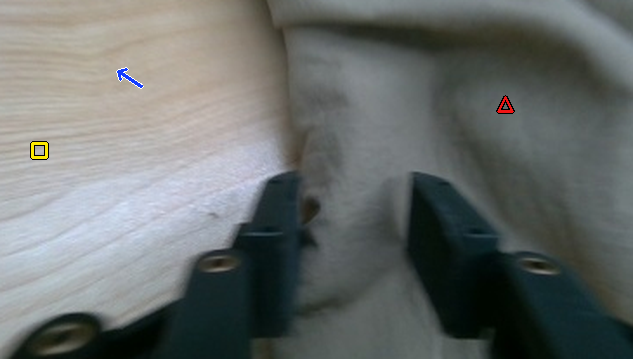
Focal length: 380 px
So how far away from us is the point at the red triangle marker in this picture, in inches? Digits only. 5.3
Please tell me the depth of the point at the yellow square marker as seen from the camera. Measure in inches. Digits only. 4.4
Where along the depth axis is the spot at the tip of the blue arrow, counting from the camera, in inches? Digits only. 5.0
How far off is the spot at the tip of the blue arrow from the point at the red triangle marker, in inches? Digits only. 5.4
